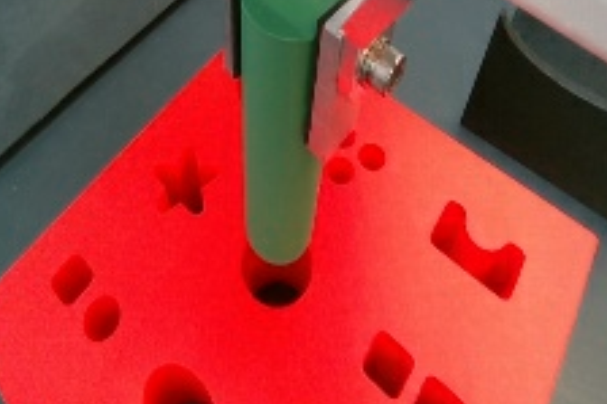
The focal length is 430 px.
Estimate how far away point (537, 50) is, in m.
0.333
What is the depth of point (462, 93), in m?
0.331
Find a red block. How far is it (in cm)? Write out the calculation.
Pixel: (407, 364)
Opposite edges: (20, 259), (553, 382)
Apparent size = √((553 − 20)² + (382 − 259)²) = 547 px
Physical size ≈ 25.8 cm
Distance from the camera = focal length × physical size / apparent size = 430 × 25.8 / 547 = 20.3 cm
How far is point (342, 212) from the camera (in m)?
0.225
